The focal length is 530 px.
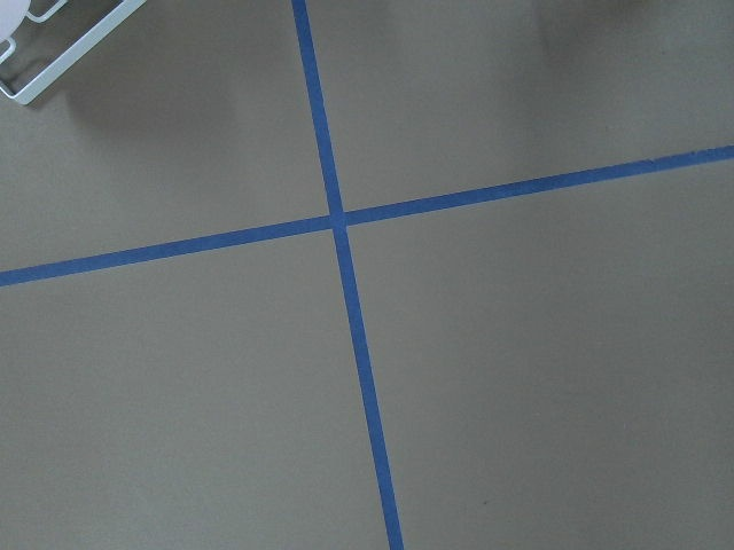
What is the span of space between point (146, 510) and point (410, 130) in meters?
0.327

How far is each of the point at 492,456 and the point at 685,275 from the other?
7.56 inches

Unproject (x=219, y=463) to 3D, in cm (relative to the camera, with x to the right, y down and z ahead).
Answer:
(-10.4, 13.0, 37.5)

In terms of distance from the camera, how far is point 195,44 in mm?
377

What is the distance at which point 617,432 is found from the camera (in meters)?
0.384

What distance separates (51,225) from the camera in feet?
1.223

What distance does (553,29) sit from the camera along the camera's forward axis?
0.385 meters

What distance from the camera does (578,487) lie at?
1.256 ft

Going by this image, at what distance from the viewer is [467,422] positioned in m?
0.381

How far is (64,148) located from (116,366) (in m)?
0.157

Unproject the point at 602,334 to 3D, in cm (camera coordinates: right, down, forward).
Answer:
(16.9, 4.0, 38.5)

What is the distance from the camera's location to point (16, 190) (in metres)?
0.372

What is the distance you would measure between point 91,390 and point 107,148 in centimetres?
17.0

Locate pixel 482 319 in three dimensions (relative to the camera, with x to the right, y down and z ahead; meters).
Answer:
(0.082, 0.029, 0.382)

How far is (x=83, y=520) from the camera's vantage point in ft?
1.219

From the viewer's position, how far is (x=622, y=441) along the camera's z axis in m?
0.384

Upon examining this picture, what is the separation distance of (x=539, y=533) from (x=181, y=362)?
282mm

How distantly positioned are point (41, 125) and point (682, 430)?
50.7 centimetres
